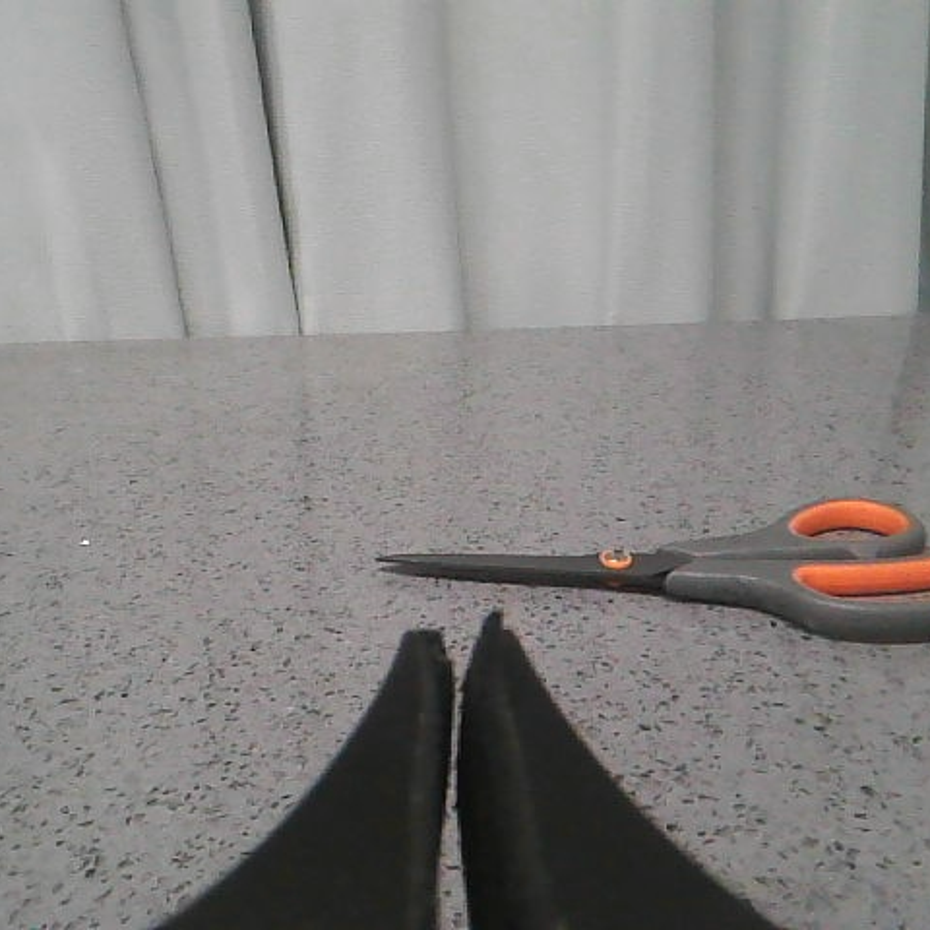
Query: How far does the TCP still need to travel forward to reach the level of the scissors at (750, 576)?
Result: Roughly 16.9 centimetres.
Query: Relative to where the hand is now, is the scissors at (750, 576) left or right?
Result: Right.
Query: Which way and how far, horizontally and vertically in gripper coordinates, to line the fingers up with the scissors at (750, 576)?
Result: 9.5 centimetres right / 7.9 centimetres down.
